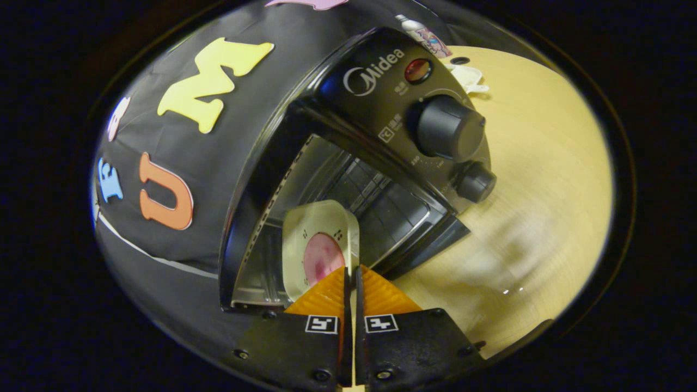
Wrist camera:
**Question:** Which would the camera see as farther away: point (386, 298) or point (408, 219)?
**Answer:** point (408, 219)

**Question:** Report the point-to-point distance between point (452, 255) and the black electric oven at pixel (381, 81). Report lengths in meters. Leave out the unit.
**Answer:** 0.203

**Question:** Along the viewing direction, how far away is point (452, 255) (meters)? Leave out the unit.
**Answer:** 0.170

**Question:** Checking: how far is the black electric oven at pixel (381, 81) from my camera right now (meters)? Leave out the unit.
**Answer:** 0.049

